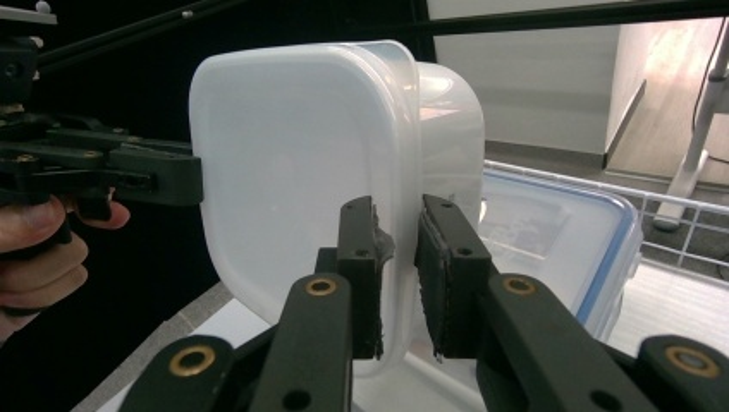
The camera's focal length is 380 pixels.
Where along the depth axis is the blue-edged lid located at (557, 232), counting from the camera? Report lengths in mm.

Its depth is about 199 millimetres.

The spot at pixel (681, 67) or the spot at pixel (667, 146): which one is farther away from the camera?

The more distant is the spot at pixel (681, 67).

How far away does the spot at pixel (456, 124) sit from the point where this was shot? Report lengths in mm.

That's 151 millimetres.

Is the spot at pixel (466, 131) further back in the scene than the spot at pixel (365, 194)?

Yes.

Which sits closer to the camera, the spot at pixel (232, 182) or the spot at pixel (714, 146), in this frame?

The spot at pixel (232, 182), I think.

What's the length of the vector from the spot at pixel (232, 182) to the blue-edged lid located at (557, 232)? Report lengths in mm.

I'd say 170 millimetres.

